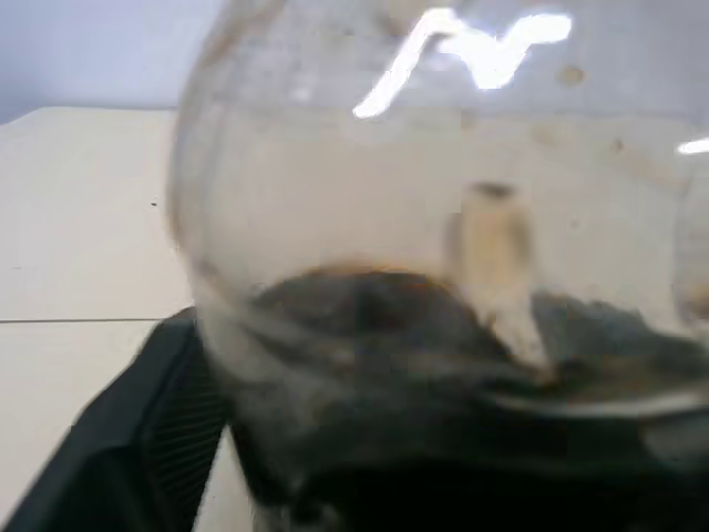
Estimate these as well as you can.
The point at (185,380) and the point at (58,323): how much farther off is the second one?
0.121 m
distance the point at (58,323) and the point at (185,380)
0.158 m
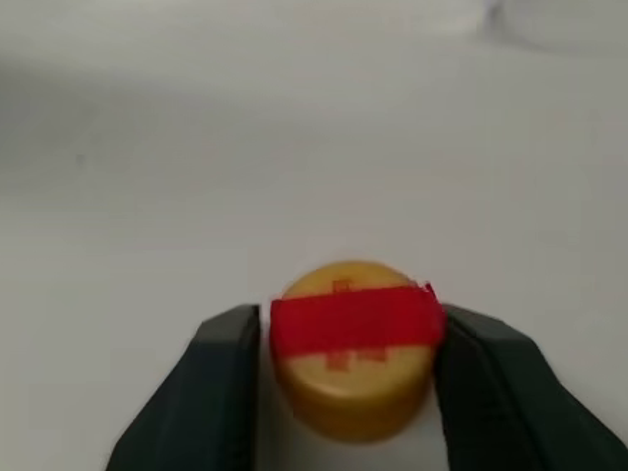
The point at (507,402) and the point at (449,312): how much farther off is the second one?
0.024 m
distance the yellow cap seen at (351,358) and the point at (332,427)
0.013 m
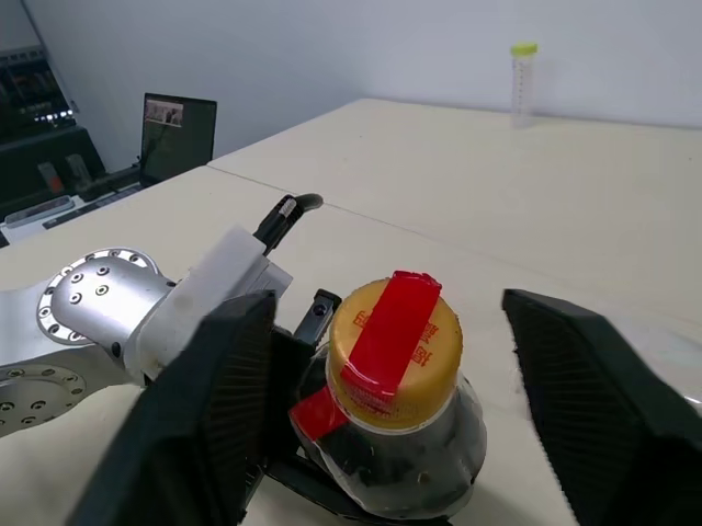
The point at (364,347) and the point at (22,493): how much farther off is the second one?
0.162 m
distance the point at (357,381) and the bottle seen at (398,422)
0.014 m
